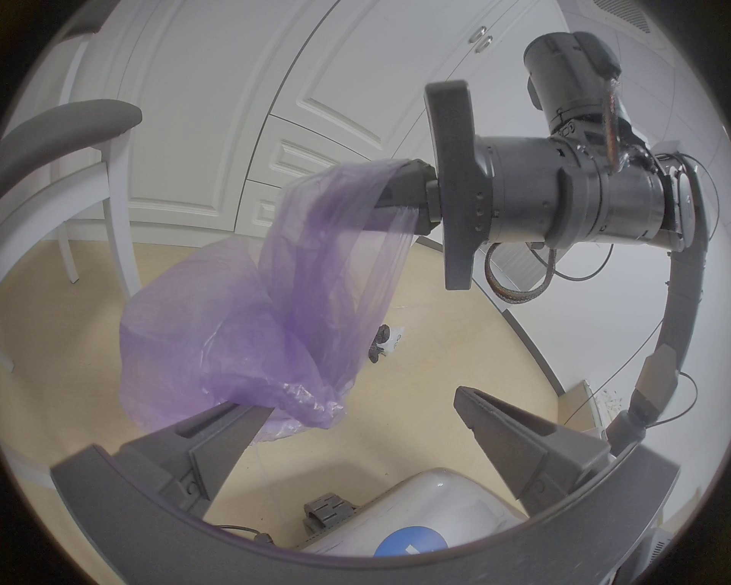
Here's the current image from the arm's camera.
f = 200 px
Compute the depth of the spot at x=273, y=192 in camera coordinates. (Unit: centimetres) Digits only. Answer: 51.4
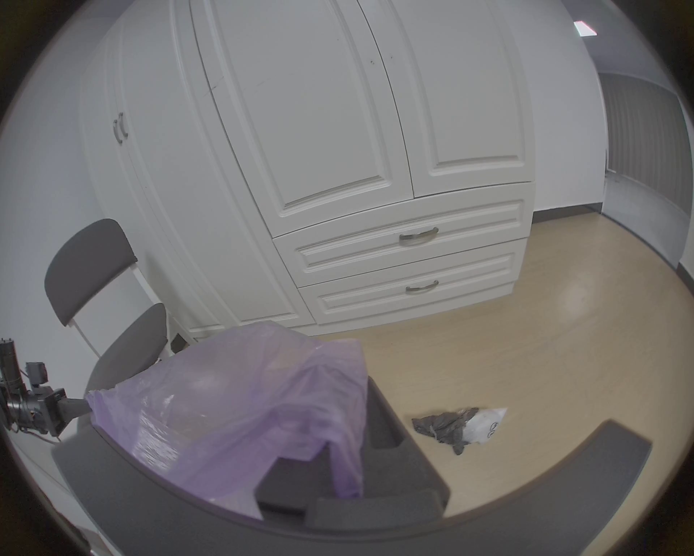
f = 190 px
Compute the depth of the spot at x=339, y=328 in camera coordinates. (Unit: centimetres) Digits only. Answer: 73.3
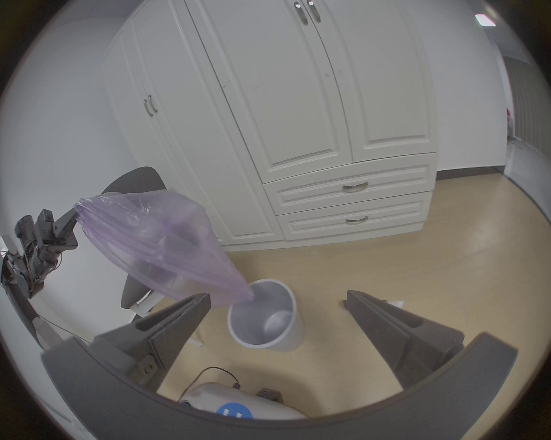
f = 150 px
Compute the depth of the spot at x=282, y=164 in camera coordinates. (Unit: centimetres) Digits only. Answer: 59.7
